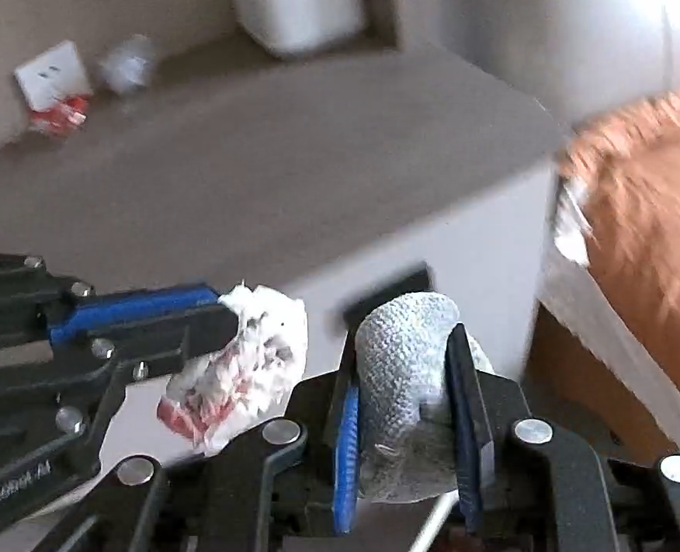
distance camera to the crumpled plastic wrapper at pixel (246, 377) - 16.7 centimetres
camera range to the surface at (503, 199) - 34.0 centimetres
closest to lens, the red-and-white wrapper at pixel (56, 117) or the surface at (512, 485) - the surface at (512, 485)
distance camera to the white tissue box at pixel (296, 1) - 40.6 centimetres
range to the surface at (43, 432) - 9.3 centimetres
